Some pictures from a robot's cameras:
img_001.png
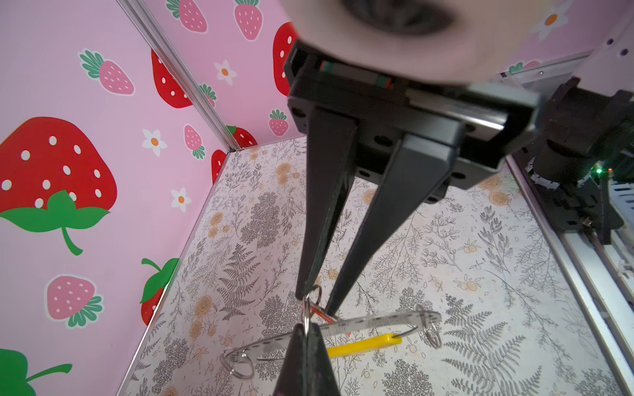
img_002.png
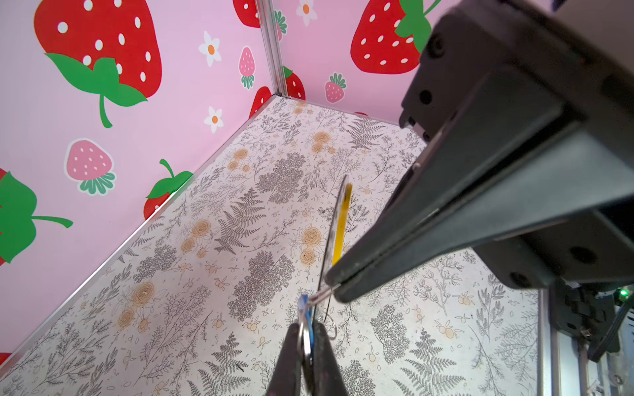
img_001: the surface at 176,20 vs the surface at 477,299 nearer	surface at 477,299
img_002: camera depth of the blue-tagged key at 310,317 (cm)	9
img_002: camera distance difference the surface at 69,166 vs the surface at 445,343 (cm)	5
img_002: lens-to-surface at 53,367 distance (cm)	36
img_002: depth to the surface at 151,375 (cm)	34
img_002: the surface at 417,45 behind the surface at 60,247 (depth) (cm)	10
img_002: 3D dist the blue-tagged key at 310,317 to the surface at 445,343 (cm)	34
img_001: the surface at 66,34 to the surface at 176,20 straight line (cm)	22
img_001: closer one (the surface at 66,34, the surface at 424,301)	surface at 424,301
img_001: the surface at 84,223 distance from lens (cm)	41
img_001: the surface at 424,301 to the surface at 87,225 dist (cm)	61
